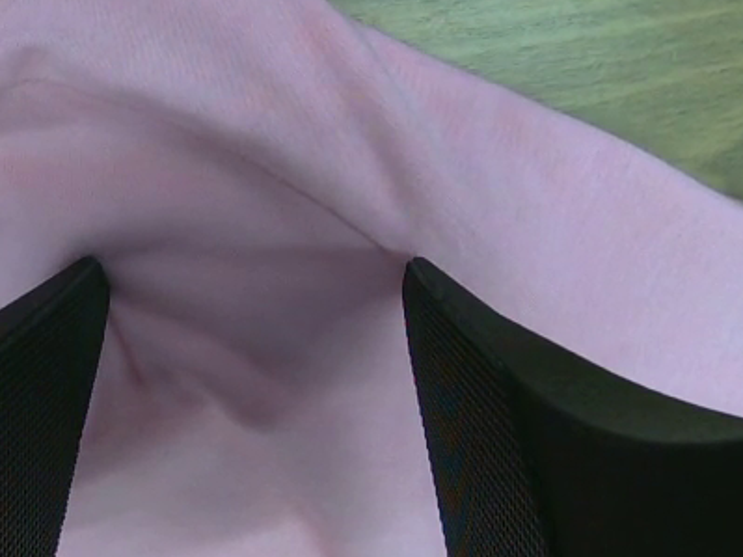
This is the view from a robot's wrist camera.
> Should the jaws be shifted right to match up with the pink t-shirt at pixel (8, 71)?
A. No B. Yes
A
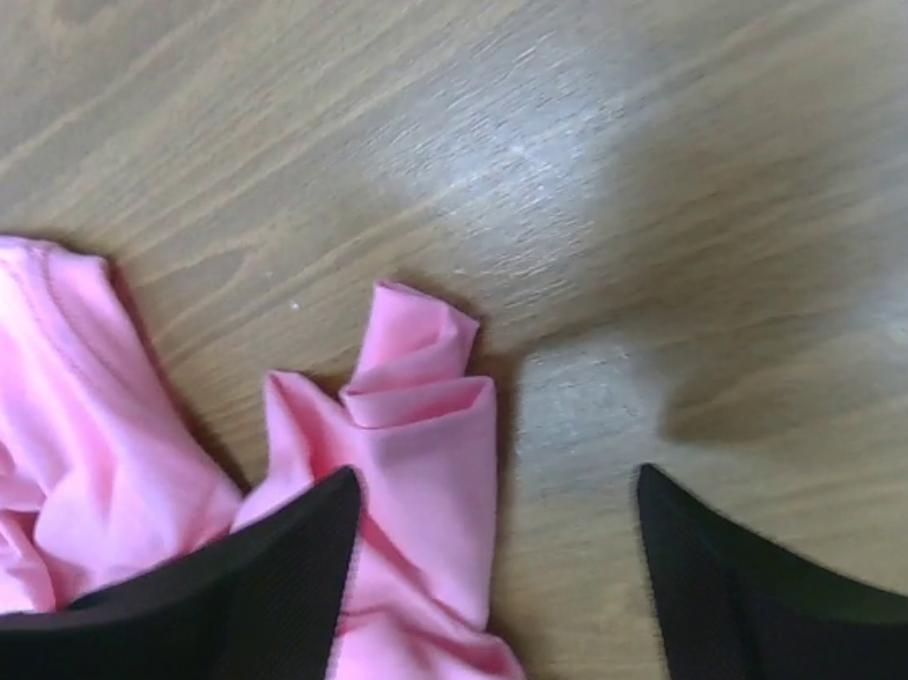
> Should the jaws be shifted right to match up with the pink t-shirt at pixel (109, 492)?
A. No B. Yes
A
